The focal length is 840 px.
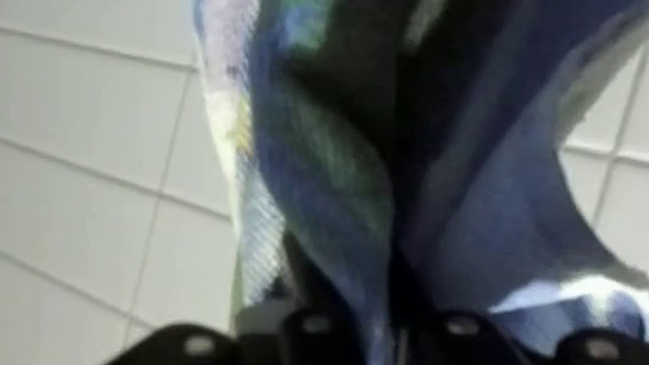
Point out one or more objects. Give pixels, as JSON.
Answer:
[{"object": "towel", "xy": [465, 57]}]

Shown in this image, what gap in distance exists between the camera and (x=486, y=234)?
16.6 cm

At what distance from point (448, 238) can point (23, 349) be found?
1.423 feet

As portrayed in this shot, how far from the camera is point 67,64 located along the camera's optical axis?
0.523m

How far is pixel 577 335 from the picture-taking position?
0.131 meters

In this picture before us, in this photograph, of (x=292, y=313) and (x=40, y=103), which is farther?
(x=40, y=103)

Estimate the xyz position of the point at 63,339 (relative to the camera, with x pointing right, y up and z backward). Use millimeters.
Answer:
(-164, -99, -506)

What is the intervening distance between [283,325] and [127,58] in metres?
0.395

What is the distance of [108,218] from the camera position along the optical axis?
493 millimetres

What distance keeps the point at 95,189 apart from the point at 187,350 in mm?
404

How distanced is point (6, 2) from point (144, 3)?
0.426 feet

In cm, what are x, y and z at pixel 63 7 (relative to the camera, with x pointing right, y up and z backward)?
(-17.0, 11.5, -53.0)

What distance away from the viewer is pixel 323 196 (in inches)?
5.85

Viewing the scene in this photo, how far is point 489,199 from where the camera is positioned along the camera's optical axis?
0.167 m

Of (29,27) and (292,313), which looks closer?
(292,313)

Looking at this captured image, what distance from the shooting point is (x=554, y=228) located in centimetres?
16.9

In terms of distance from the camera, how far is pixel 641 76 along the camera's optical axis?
368 millimetres
